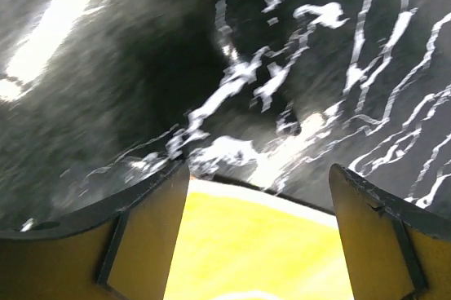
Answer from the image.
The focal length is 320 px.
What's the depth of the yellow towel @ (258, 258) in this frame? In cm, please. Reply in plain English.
Maybe 19.4 centimetres.
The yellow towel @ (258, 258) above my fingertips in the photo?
No.
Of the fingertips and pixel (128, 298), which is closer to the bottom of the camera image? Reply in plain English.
Pixel (128, 298) is closer to the bottom edge than the fingertips.
